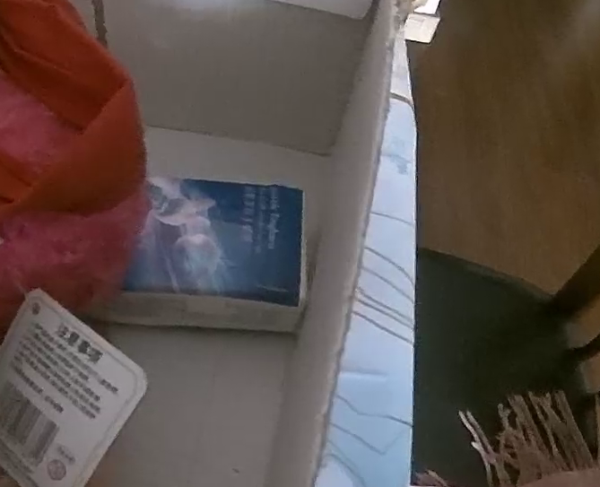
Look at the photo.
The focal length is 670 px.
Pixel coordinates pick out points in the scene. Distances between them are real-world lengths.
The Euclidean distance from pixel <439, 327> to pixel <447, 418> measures 8 centimetres.
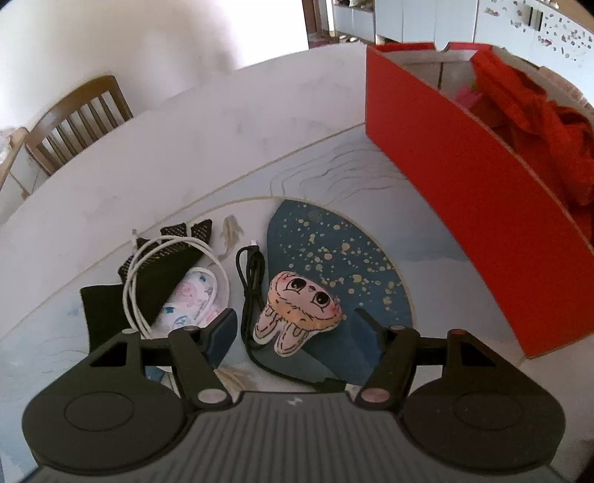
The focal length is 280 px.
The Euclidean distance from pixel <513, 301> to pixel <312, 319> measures 15 centimetres.
